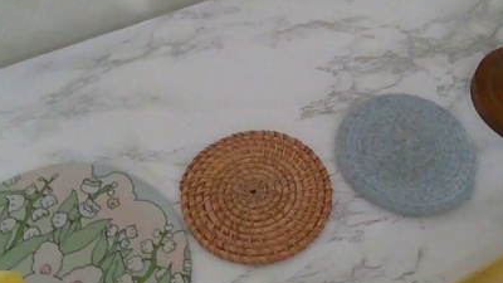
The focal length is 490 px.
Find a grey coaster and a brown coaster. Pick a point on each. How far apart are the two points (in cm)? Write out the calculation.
Grey coaster: pixel (404, 152), depth ≈ 36.7 cm
Brown coaster: pixel (255, 188), depth ≈ 35.2 cm
Offset in the image plane ≈ 11.3 cm
Depth offset = 36.7 - 35.2 = 1.5 cm
Distance = √(offset in the image plane² + depth offset²) = √(11.3² + 1.5²) = 11.4 cm
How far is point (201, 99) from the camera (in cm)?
40.6
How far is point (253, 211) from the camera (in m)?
0.341
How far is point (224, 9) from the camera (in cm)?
47.0
